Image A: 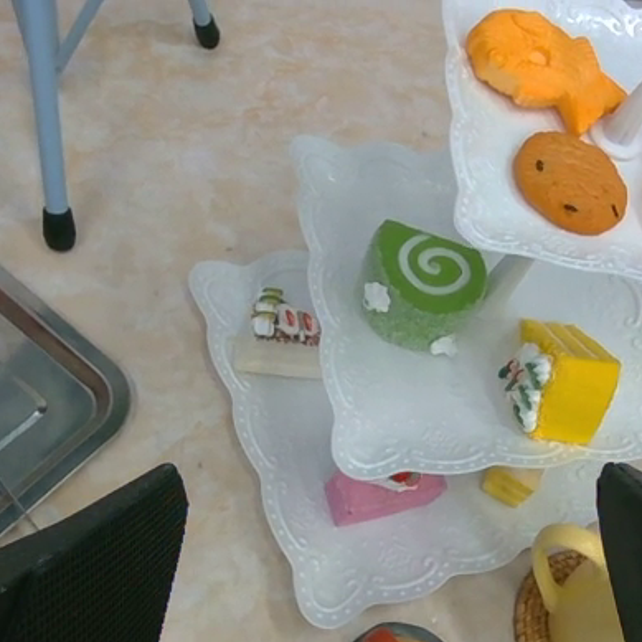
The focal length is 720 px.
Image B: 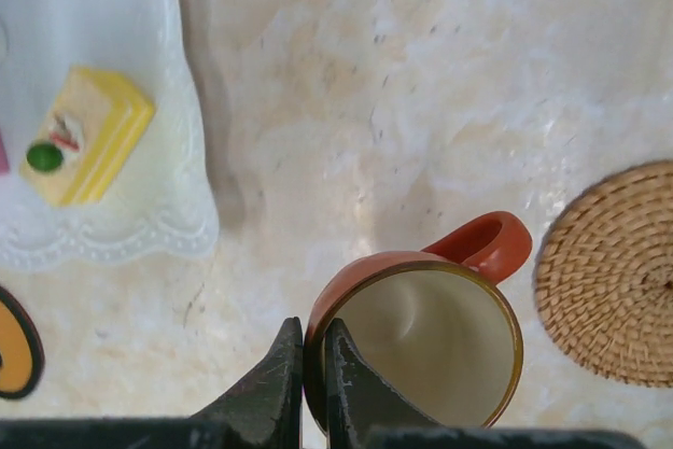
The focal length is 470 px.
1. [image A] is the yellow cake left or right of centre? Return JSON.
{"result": "right"}
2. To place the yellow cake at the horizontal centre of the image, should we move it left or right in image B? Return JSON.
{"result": "right"}
